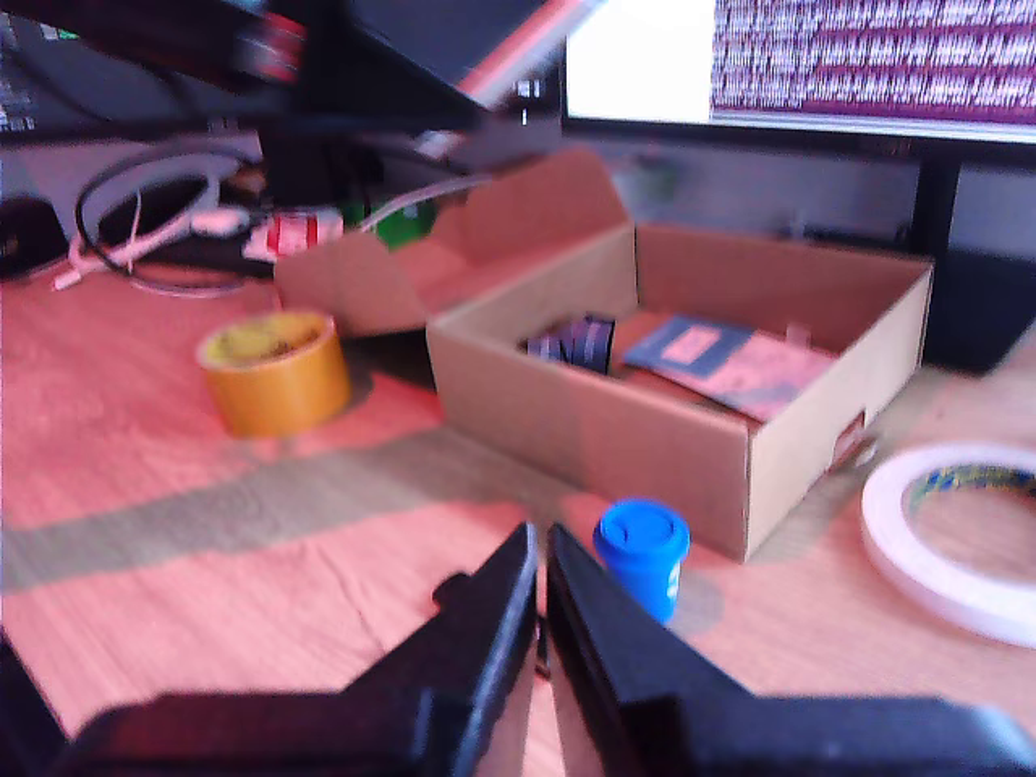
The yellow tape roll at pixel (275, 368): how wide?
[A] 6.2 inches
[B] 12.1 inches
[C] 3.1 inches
[C] 3.1 inches
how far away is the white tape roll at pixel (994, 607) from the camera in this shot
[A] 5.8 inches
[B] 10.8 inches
[B] 10.8 inches
